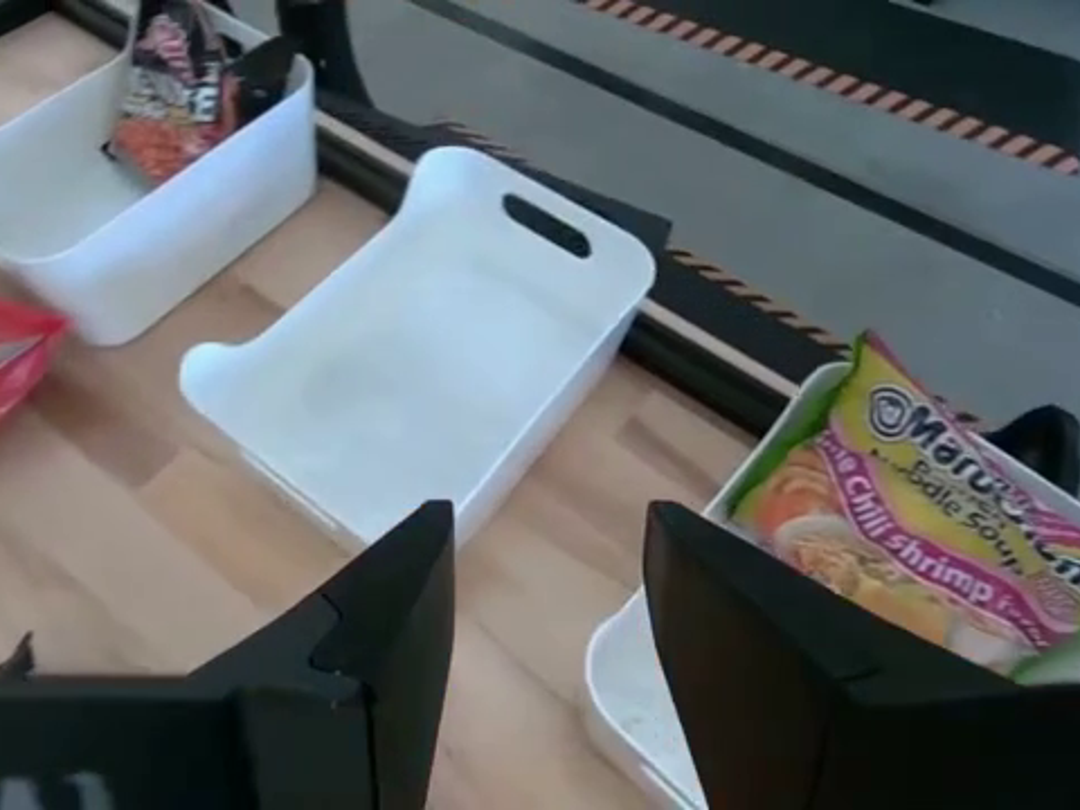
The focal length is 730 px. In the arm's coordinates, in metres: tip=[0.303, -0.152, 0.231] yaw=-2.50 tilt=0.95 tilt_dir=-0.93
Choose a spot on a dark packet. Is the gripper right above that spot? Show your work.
Dark packet: at (185, 93)
Where the gripper would land: (510, 767)
Error right in the image ≈ -0.177 m
Error up in the image ≈ 0.321 m
Image right, in the arm's axes = (cos(yaw), sin(yaw)) = (cos(-2.50), sin(-2.50)) = (-0.801, -0.598)
Image up, in the arm's axes = (-sin(yaw), cos(yaw)) = (0.598, -0.801)
Move = error right * image right + error up * image up = -0.177 * (-0.801, -0.598) + 0.321 * (0.598, -0.801) = (0.334, -0.151) m
Goal = tip + move = (0.303, -0.152) + (0.334, -0.151) = (0.637, -0.303) m
Distance to move = sqrt(0.334^2 + (-0.151)^2) = 0.367 m
Lined up (within 0.02 m)? 0.367 >= 0.02, so no
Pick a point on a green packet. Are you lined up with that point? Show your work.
Green packet: at (925, 518)
Where the gripper would land: (510, 767)
Error right in the image ≈ 0.164 m
Error up in the image ≈ 0.079 m
Image right, in the arm's axes = (cos(yaw), sin(yaw)) = (cos(-2.50), sin(-2.50)) = (-0.801, -0.598)
Image up, in the arm's axes = (-sin(yaw), cos(yaw)) = (0.598, -0.801)
Move = error right * image right + error up * image up = 0.164 * (-0.801, -0.598) + 0.079 * (0.598, -0.801) = (-0.084, -0.161) m
Goal = tip + move = (0.303, -0.152) + (-0.084, -0.161) = (0.219, -0.313) m
Distance to move = sqrt((-0.084)^2 + (-0.161)^2) = 0.182 m
Lined up (within 0.02 m)? 0.182 >= 0.02, so no
